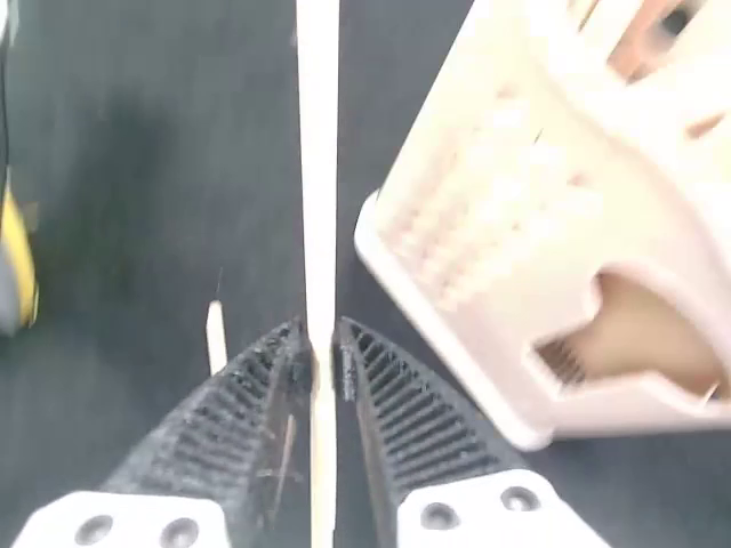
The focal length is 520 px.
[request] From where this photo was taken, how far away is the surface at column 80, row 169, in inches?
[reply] About 9.7 in from the camera.
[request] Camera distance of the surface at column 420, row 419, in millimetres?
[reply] Estimated at 95 mm.
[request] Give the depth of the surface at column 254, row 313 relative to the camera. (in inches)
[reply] 9.5 in from the camera.
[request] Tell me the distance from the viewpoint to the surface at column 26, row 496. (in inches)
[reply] Depth: 7.9 in.
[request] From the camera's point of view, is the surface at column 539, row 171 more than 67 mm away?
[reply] yes
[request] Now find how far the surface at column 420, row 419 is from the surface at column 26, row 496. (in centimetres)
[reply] 18.4 cm or so.
